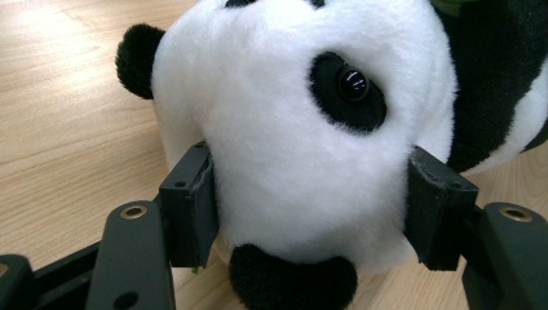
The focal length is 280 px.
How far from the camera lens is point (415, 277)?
0.496 feet

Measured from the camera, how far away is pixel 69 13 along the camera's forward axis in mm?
204

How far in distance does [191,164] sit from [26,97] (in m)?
0.138

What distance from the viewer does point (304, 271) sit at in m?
0.089

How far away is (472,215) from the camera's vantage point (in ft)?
0.221

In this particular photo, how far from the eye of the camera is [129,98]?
0.171 m

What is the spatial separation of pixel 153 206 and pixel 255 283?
0.035 metres

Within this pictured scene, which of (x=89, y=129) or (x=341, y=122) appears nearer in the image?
(x=341, y=122)

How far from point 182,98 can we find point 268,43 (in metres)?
0.043

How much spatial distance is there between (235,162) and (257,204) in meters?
0.015

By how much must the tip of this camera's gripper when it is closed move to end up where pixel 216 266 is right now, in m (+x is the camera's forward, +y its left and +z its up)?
(0.015, 0.036, -0.049)

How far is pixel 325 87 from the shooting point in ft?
0.283

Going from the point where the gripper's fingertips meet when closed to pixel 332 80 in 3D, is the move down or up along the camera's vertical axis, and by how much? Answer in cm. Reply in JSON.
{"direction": "up", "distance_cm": 2.5}

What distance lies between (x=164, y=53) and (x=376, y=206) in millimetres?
99

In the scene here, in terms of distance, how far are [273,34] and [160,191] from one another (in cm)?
5.6

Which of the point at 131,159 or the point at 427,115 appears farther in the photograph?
the point at 131,159

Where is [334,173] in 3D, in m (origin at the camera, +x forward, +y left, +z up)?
(0.083, -0.018, -0.005)

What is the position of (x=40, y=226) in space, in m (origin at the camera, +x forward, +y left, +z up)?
(0.117, 0.098, -0.030)

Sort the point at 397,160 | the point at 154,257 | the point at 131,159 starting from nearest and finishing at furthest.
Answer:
the point at 154,257
the point at 397,160
the point at 131,159

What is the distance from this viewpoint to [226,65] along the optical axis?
92 millimetres

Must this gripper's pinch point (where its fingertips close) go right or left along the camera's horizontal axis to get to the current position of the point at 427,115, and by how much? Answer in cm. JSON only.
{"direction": "right", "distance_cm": 4.2}

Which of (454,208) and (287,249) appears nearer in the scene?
(454,208)

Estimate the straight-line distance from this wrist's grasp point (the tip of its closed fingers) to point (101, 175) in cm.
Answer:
9.9

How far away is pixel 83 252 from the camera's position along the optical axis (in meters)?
0.065

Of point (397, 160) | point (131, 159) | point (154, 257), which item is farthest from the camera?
point (131, 159)

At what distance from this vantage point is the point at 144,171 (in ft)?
0.476

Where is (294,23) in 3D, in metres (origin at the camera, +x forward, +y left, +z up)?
(0.086, -0.006, 0.040)
